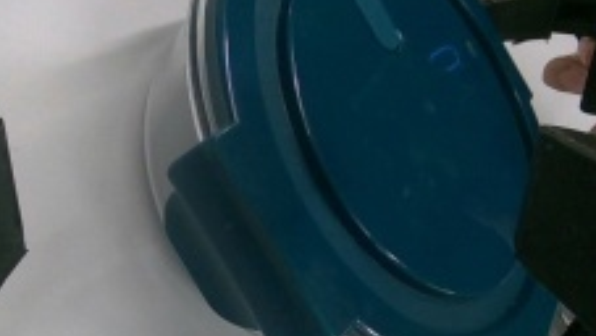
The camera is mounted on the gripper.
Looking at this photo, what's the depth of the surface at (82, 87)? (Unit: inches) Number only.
7
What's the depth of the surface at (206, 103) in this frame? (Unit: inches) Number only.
5
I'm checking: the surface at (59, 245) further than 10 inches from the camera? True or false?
false
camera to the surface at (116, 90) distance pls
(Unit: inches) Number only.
7
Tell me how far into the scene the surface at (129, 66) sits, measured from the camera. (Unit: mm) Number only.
189
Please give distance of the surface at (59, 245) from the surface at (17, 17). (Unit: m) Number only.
0.07
